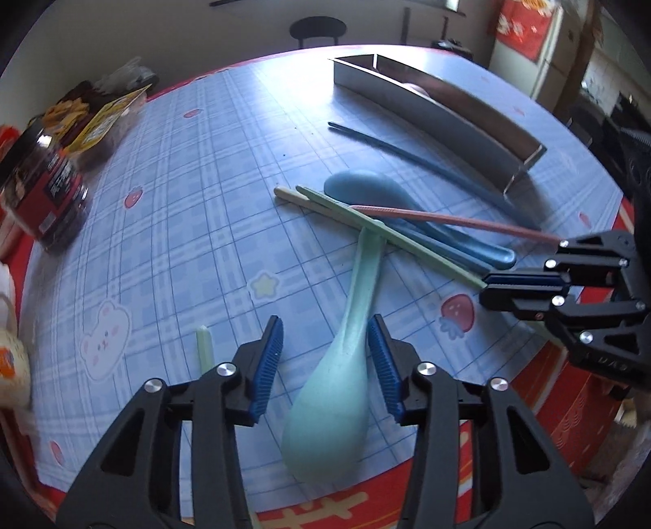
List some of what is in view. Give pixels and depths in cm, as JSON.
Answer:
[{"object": "pink chopstick", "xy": [447, 221], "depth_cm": 15.3}, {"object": "lone green chopstick", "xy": [205, 350], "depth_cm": 12.0}, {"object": "blue spoon", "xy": [386, 195], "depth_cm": 15.8}, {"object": "mint-green spoon", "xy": [337, 390], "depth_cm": 10.2}, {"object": "blue chopstick", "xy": [407, 152], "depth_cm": 20.1}]

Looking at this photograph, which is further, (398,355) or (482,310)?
(482,310)

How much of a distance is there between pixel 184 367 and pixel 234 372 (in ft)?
0.24

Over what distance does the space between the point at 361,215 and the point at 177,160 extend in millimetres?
199

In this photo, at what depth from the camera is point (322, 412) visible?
95 mm

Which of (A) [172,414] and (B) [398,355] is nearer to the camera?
(A) [172,414]

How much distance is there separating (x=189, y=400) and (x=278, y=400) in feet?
0.19

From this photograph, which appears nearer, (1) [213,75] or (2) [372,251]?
(2) [372,251]

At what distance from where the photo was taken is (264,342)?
9.7cm

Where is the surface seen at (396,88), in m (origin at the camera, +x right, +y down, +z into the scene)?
(0.076, -0.185, 0.214)

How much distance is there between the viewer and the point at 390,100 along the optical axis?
0.775 feet

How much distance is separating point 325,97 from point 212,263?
0.25 m

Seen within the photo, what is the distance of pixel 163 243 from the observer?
0.16 metres

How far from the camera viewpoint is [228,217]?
17.1cm

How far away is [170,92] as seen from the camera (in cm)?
33.4

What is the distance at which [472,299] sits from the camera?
0.14 meters

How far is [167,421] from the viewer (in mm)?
55

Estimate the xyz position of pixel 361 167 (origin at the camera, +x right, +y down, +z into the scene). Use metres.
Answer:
(0.030, -0.077, 0.195)
